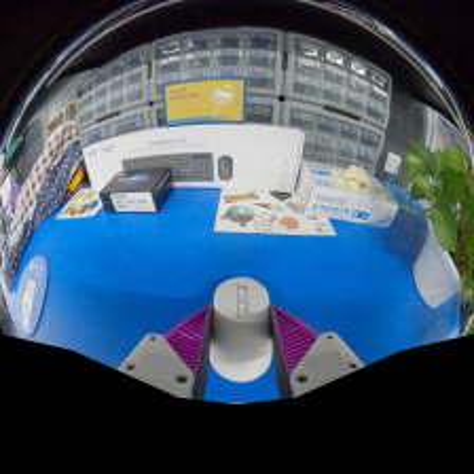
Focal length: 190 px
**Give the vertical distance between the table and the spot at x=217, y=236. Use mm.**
0 millimetres.

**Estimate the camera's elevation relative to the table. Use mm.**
203 millimetres.

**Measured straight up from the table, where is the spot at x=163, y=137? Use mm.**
119 millimetres.

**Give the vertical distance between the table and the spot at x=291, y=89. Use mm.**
221 millimetres.

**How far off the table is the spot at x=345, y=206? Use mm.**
35 millimetres.

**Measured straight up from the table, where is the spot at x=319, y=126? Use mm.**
146 millimetres.

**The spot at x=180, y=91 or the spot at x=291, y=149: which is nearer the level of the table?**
The spot at x=291, y=149.

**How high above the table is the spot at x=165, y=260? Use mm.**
0 millimetres.

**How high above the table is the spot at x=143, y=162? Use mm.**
70 millimetres.

